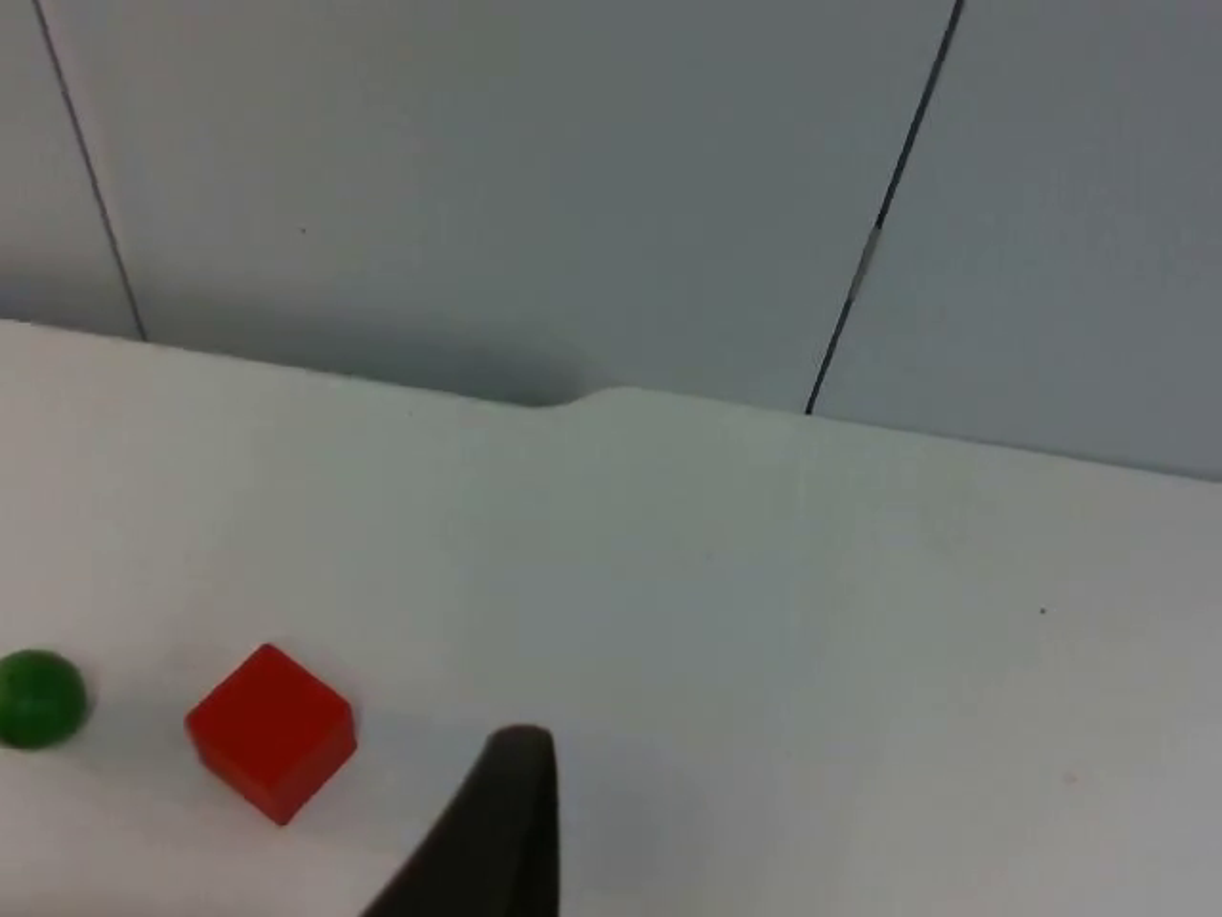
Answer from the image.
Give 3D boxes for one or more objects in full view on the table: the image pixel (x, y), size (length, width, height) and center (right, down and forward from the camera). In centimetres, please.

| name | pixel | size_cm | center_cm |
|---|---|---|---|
| red cube | [272, 730] | [5.4, 5.0, 4.7] | [-14.3, 12.3, 49.6] |

